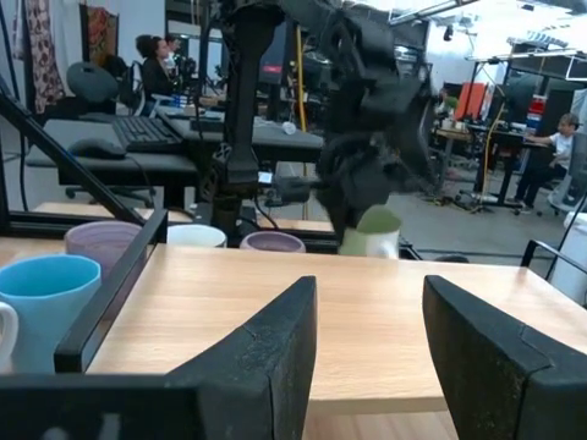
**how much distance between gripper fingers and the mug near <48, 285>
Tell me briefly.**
About 42.5 centimetres from the mug near <48, 285>.

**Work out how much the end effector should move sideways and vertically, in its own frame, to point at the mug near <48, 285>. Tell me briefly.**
Move 30.6 centimetres left and 14.6 centimetres down.

